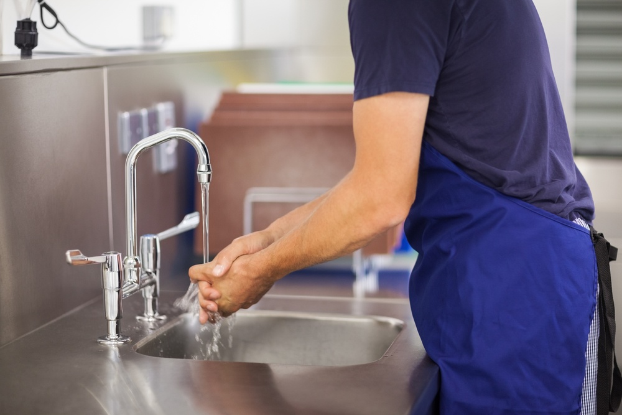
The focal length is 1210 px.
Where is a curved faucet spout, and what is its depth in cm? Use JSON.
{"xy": [131, 184], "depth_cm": 180.6}
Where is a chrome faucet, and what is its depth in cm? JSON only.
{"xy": [149, 257], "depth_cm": 192.9}
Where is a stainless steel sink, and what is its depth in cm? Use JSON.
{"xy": [275, 338], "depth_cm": 203.9}
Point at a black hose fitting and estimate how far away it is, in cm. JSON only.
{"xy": [26, 36], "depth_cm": 187.1}
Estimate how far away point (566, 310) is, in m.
1.671
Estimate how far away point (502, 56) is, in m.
1.641
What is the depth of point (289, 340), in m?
2.035
